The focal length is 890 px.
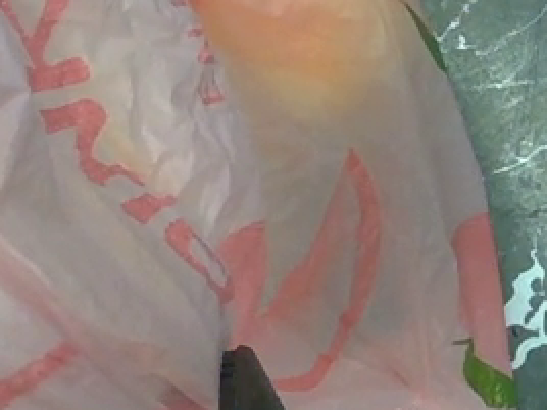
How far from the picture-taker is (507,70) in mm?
276

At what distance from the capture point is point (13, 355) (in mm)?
94

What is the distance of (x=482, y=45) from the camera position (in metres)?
0.277

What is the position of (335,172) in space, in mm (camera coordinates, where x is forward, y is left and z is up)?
(202, -14, 7)

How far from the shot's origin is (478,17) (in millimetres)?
276

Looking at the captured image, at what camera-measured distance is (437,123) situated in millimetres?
216

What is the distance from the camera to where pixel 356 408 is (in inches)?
7.55

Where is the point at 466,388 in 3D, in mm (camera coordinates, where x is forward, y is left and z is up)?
(205, -44, -43)

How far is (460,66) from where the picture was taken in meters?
0.278

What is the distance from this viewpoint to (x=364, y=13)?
21.1 centimetres

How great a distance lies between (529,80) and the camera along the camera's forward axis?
0.903 ft
